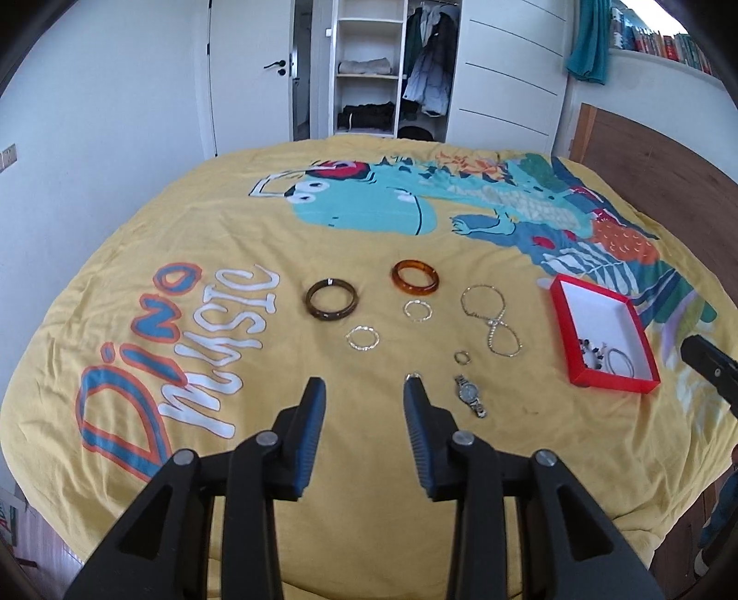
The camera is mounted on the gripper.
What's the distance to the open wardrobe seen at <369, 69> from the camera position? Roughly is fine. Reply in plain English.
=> It's 118 cm away.
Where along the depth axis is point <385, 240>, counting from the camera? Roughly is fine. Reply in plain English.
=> Close to 51 cm.
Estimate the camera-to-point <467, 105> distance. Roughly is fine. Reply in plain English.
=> Point <467, 105> sits about 121 cm away.
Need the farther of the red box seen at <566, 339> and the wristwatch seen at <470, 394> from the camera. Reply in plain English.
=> the red box
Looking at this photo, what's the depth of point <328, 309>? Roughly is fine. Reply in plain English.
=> Depth: 40 cm.
